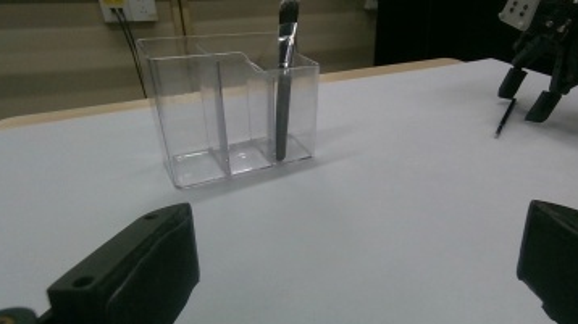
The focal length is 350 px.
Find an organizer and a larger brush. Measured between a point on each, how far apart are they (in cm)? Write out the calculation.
Organizer: pixel (215, 76), depth ≈ 24.0 cm
Larger brush: pixel (288, 24), depth ≈ 30.0 cm
Offset in the image plane ≈ 7.8 cm
Depth offset = 30.0 - 24.0 = 6.0 cm
Distance = √(offset in the image plane² + depth offset²) = √(7.8² + 6.0²) = 9.8 cm
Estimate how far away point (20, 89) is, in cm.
113.3
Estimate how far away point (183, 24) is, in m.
1.335
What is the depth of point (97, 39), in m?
1.191
